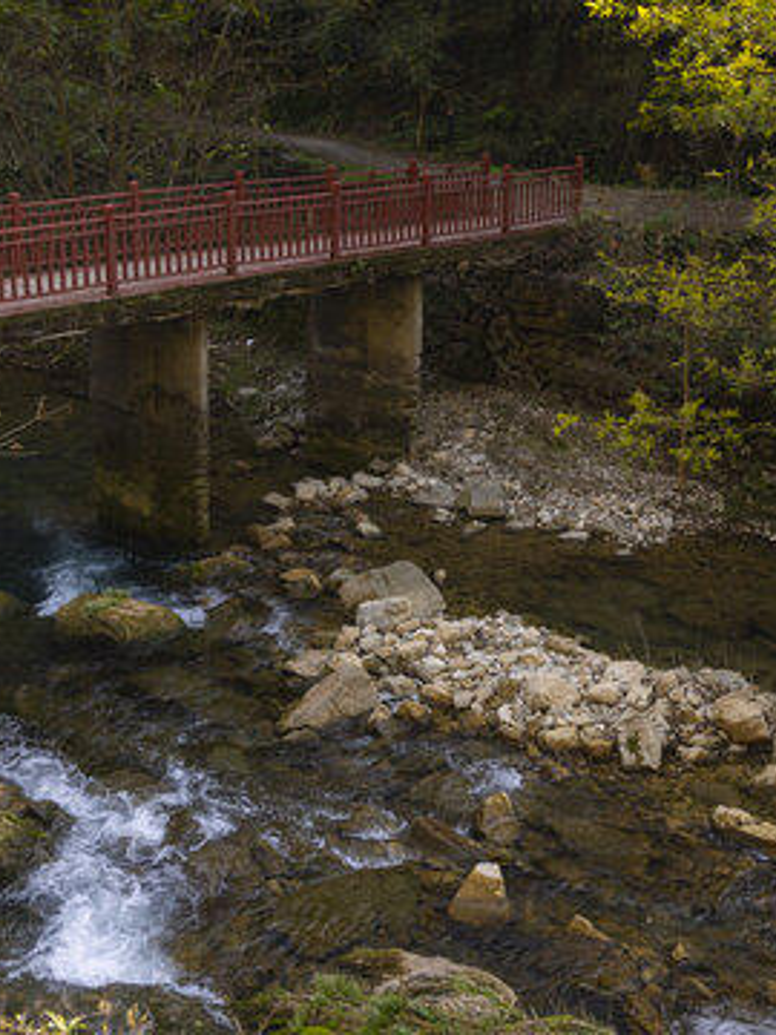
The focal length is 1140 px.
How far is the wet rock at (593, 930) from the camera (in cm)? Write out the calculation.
Edges: (569, 919), (610, 942)
True size ≈ 36.9 cm
Size in pixels = √((610 - 569)² + (942 - 919)²) = 47 px
Distance from the camera = focal length × true size / size in pixels = 1140 × 36.9 / 47 = 895.0 cm
